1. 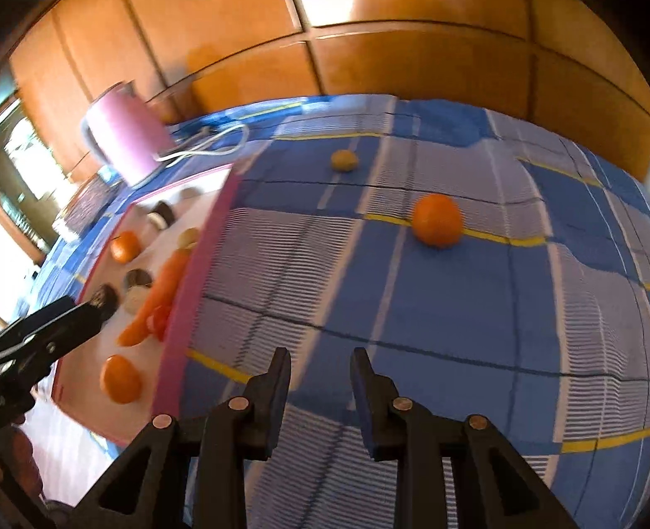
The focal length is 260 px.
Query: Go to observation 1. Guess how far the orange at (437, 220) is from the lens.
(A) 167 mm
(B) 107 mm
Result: (A)
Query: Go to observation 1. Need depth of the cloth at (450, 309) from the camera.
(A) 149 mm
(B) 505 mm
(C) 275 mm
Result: (A)
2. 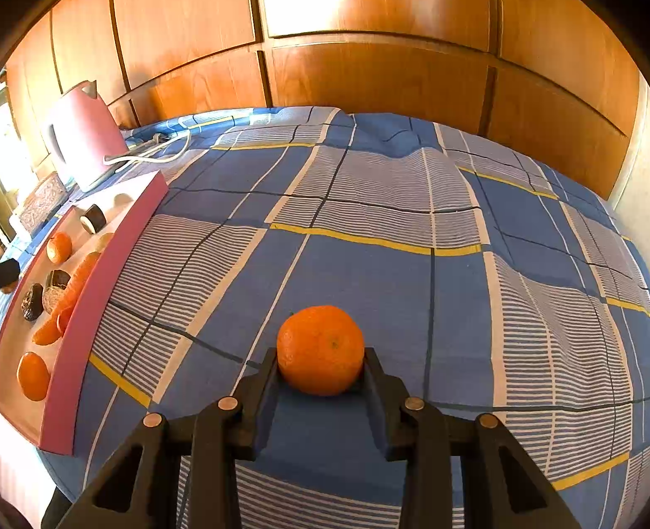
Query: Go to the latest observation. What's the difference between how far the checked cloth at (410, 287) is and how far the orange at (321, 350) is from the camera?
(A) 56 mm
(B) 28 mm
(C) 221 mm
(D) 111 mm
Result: (A)
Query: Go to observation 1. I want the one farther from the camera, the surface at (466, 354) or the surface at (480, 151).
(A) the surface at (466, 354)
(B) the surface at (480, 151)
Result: (B)
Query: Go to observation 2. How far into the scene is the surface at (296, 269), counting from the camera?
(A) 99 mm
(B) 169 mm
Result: (B)
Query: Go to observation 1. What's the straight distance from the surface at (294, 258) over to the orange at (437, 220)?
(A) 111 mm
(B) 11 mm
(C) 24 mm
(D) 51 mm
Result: (A)
